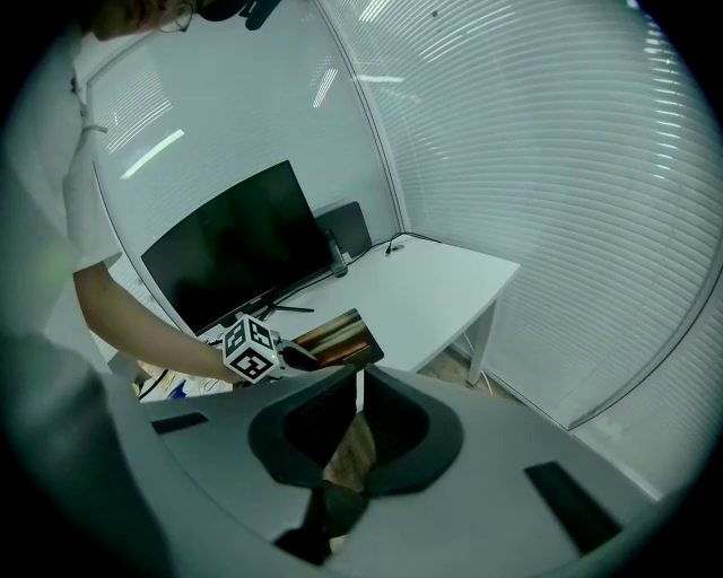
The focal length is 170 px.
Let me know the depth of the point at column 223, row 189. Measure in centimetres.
48.0
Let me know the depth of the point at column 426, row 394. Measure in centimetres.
6.6
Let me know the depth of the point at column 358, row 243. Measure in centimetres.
76.6
